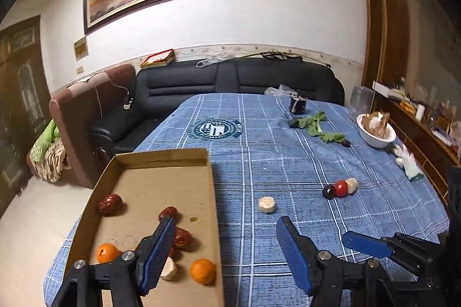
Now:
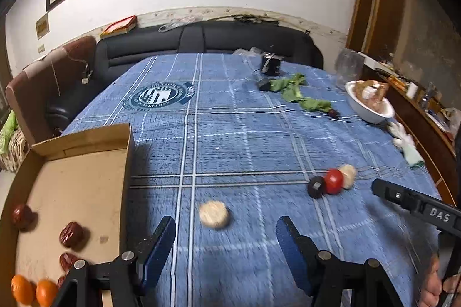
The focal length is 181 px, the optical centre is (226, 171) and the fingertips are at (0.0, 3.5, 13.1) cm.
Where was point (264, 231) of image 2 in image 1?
[296, 216]
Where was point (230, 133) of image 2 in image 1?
[272, 159]
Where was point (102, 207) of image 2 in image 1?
[190, 201]
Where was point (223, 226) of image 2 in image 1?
[272, 211]
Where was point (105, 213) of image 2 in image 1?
[193, 204]
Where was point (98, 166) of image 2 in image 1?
[181, 175]
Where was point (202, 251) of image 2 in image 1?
[260, 225]
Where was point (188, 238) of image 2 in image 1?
[251, 218]
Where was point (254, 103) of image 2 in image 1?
[287, 138]
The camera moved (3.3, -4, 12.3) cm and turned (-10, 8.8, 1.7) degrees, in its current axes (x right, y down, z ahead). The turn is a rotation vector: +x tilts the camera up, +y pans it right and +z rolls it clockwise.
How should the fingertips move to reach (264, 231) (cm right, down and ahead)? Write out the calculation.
Match in image 1: (296, 216)
Lens distortion: small
Without the rotation = (296, 216) rotated by (10, -8.8, -1.7) degrees = (265, 181)
Shift in y = 181 - 231 = -50 px
Pixels from centre = 181 - 171 = 10 px
Depth = (focal length · move down - pixels from centre · move ahead) / shift = (181 · (-4) - 10 · 12.3) / (-50) = (-724 - 123) / (-50) = -847 / (-50) = 16.9 cm
Right of the camera ≈ 3.8 cm
Down from the camera ≈ 6.0 cm
From the fingertips = (right, down, depth) - fingertips = (3.8, 6.0, 16.9) - (0.0, 3.5, 13.1) = (3.8, 2.5, 3.8) cm
Is that point where the fingertips would close? no
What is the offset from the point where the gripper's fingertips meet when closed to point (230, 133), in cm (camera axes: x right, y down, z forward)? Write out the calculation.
Match in image 1: (272, 159)
Lens distortion: too large to triangulate
Depth by eye ≈ 26.0 cm
Right of the camera = (x - centre x) · depth / focal length = (230 - 226) · 26.0 / 181 = 0.6 cm
Down from the camera = (y - centre y) · depth / focal length = (133 - 171) · 26.0 / 181 = -5.5 cm
From the fingertips = (right, down, depth) - fingertips = (0.6, -5.5, 26.0) - (0.0, 3.5, 13.1) = (0.6, -9.0, 12.9) cm
Is that point where the fingertips would close? no
